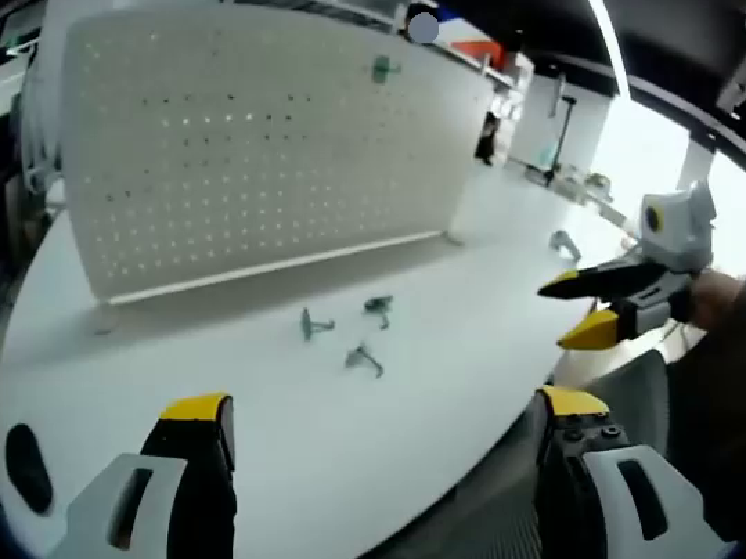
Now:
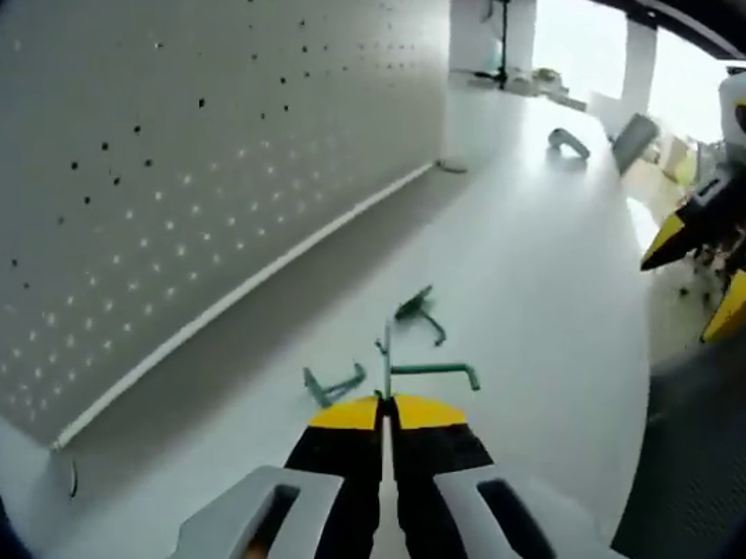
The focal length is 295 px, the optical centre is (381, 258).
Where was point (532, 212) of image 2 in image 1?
[494, 285]
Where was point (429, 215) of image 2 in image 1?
[415, 265]
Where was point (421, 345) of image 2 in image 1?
[370, 330]
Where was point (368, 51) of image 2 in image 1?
[405, 143]
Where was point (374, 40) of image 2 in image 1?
[411, 136]
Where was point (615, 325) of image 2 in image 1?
[515, 372]
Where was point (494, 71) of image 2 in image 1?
[546, 167]
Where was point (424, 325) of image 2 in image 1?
[378, 316]
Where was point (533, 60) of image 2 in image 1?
[592, 162]
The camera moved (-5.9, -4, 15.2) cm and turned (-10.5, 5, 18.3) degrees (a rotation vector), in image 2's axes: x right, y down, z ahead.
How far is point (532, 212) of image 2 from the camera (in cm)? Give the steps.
Match in image 1: (494, 285)
Lens distortion: too large to triangulate
Depth ~ 37.5 cm
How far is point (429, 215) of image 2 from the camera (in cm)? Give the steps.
Match in image 1: (415, 265)
Lens distortion: small
Without the rotation = (415, 265) rotated by (10.5, -5, -18.3) degrees = (382, 204)
Shift in x = 382 - 429 = -47 px
Pixels from centre = 382 - 381 = 1 px
Depth = (focal length * move right - pixels from centre * move ahead) / shift = (295 * (-5.9) - 1 * 15.2) / (-47) = (-1740.5 - 15.2) / (-47) = -1755.7 / (-47) = 37.4 cm
